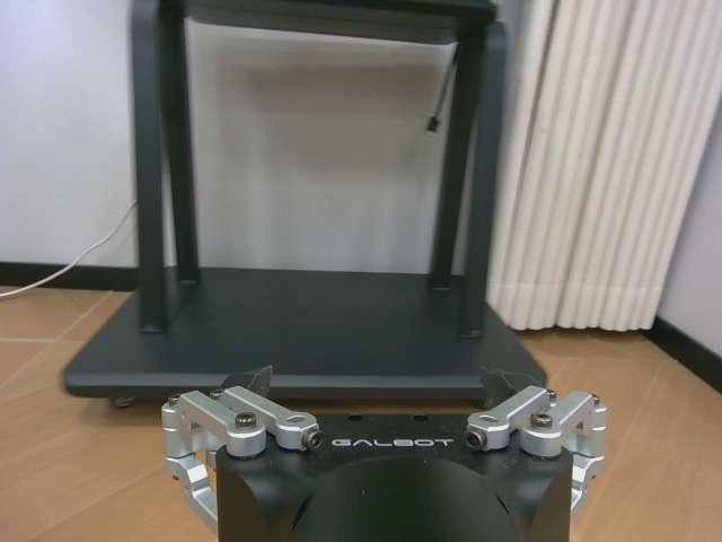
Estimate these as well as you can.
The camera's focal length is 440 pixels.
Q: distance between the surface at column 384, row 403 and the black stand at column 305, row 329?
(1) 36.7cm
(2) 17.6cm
(2) 17.6cm

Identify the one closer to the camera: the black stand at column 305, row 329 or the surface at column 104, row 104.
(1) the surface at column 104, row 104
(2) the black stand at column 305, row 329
(2) the black stand at column 305, row 329

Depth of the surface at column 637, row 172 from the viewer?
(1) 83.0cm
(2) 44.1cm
(1) 83.0cm

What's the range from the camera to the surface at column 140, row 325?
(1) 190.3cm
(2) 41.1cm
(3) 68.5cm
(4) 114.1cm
(3) 68.5cm

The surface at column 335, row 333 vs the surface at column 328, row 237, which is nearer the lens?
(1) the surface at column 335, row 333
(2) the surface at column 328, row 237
(1) the surface at column 335, row 333

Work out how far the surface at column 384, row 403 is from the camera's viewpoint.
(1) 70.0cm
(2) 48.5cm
(1) 70.0cm

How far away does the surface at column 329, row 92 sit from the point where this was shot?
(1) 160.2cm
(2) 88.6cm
(2) 88.6cm

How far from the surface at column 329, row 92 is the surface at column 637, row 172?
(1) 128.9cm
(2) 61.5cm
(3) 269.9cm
(2) 61.5cm

